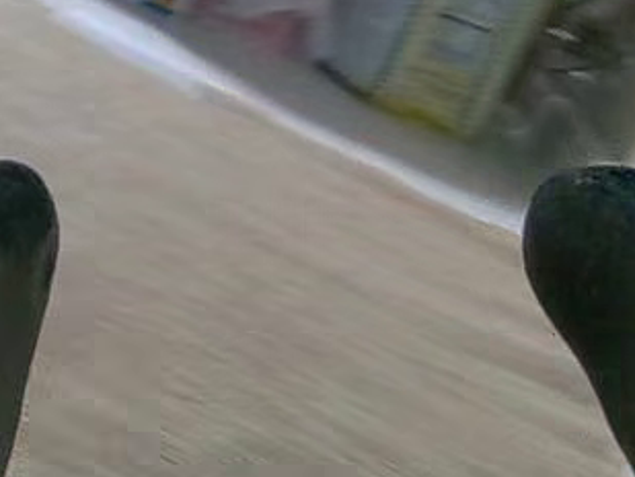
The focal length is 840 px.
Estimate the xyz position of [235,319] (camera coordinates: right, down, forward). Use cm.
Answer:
(-1.8, 1.7, 17.6)

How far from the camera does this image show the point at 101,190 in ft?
0.657

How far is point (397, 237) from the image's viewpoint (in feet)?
0.877

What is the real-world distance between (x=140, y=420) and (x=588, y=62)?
0.451 meters

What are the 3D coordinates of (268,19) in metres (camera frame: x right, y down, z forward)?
(-0.026, -0.112, 0.415)

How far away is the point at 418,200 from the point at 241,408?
172mm

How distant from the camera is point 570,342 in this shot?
0.103 m

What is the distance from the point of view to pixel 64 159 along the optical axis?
20.5 centimetres

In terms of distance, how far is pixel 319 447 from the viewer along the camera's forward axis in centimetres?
15.1

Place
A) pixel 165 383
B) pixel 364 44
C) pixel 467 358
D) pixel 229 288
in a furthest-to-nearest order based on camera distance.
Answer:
pixel 364 44 → pixel 467 358 → pixel 229 288 → pixel 165 383

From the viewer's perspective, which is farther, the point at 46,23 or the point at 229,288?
the point at 46,23

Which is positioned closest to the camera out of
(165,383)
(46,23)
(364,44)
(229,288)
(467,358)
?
(165,383)

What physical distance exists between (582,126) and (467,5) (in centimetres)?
9.7

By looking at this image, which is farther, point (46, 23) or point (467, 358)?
point (46, 23)

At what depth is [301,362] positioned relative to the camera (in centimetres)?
17.3

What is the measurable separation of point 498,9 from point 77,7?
0.210m

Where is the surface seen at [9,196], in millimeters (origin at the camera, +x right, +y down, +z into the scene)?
(-32, -4, 84)

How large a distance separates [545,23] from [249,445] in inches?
14.25

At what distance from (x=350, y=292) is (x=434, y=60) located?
238 millimetres

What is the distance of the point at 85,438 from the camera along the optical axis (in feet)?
0.409

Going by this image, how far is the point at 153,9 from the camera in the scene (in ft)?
1.297

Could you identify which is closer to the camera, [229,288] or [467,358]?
[229,288]

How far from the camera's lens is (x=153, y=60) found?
1.039 feet
